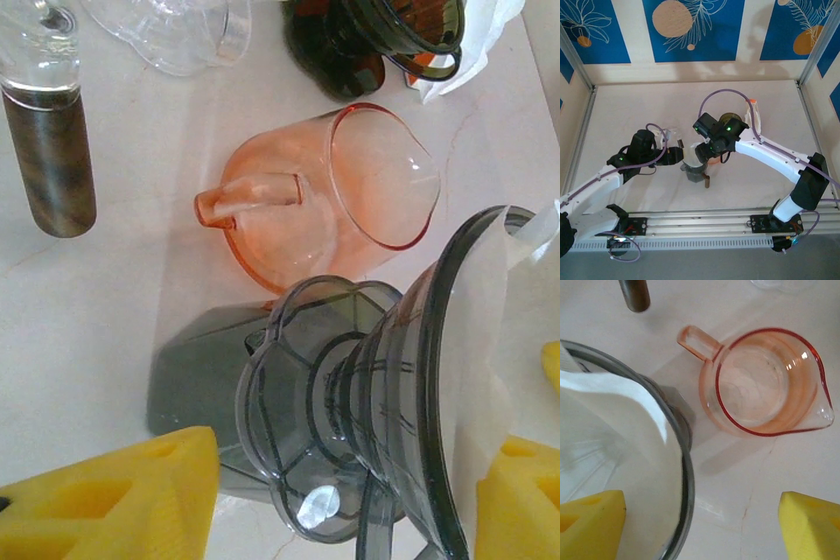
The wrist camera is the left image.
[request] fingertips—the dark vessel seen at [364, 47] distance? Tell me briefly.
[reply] Looks like 0.288 m.
